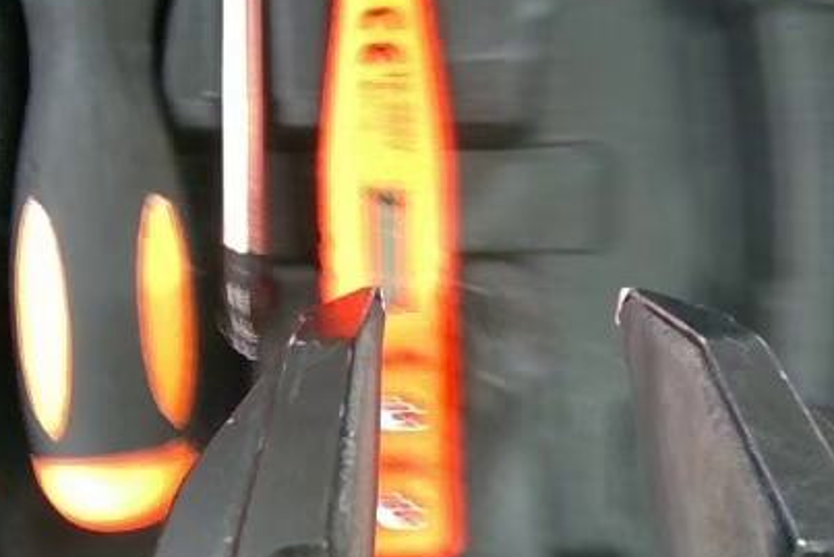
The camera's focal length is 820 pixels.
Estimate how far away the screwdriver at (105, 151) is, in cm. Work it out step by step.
Actual size ≈ 2.0 cm
Edge pixels: (19, 157), (172, 147)
Size in the image = √((172 - 19)² + (157 - 147)²) = 153 px
Depth = focal length · actual size / size in the image = 820 · 2.0 / 153 = 10.7 cm
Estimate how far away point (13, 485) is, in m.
0.112
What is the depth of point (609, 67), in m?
0.139
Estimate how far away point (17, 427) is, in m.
0.113
